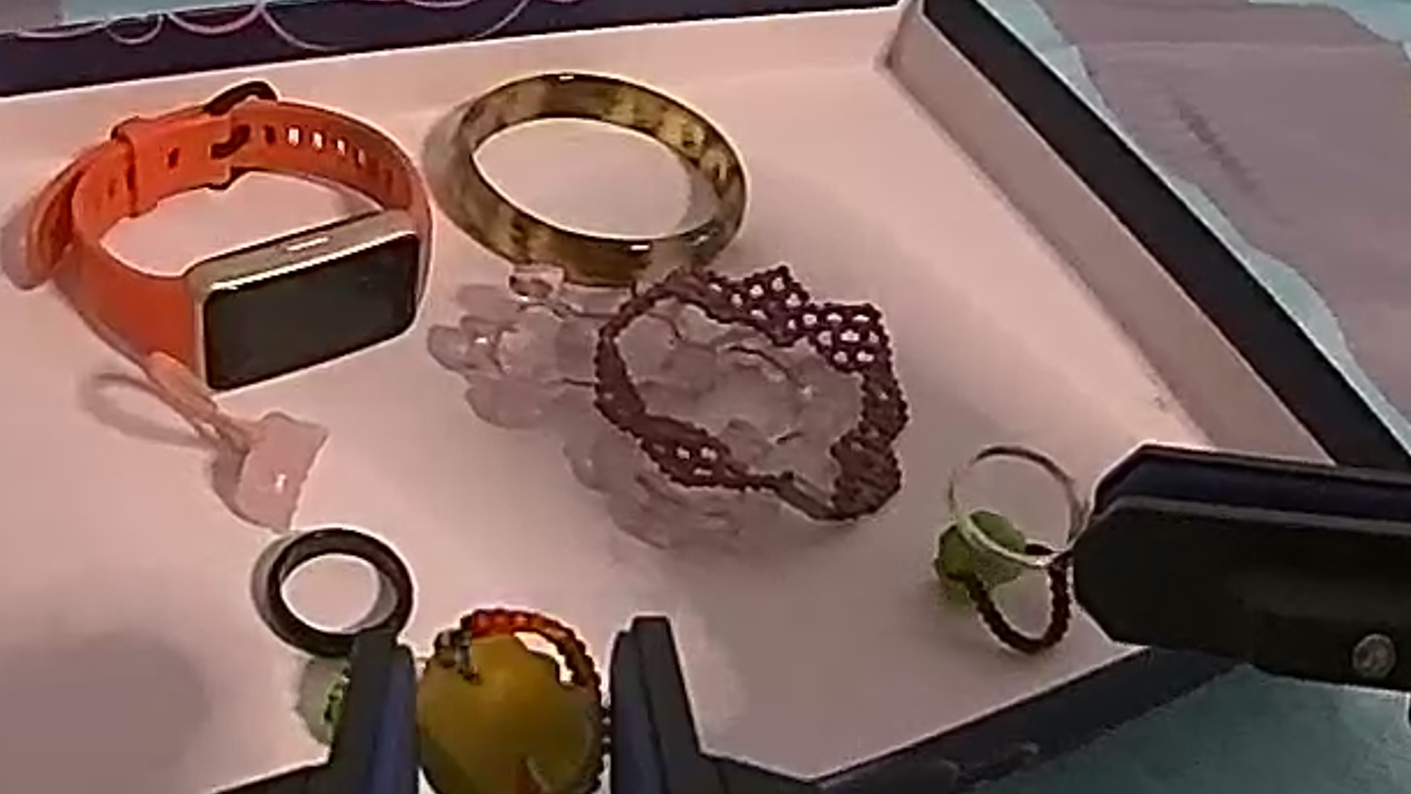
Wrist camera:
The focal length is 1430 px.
is the orange watch over 2in wide
(yes/no)
Answer: Yes
